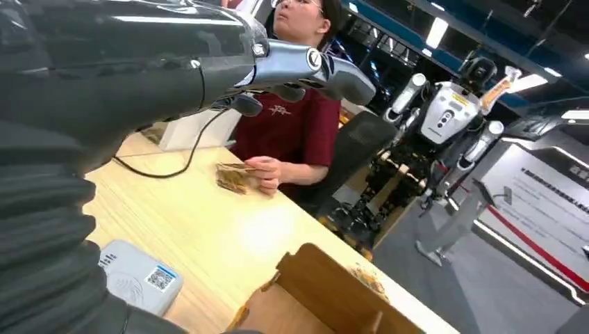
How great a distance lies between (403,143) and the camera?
228.1 centimetres

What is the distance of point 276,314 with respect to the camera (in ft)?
0.942

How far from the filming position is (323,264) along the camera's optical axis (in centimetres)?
29.0

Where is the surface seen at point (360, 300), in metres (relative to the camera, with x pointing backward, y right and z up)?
(-0.284, 0.059, -0.126)

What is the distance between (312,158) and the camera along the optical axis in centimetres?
79.3

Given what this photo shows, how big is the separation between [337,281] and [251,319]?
0.290ft

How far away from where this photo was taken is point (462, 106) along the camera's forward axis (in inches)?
76.22

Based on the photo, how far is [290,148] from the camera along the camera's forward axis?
85.0 centimetres

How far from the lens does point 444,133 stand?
2.006 metres

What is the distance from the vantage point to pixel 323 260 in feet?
0.951

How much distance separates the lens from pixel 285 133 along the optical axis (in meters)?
0.827

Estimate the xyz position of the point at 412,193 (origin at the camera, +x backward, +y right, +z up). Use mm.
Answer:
(-2281, 865, -193)

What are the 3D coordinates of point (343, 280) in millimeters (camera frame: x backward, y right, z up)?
(-286, 42, -107)
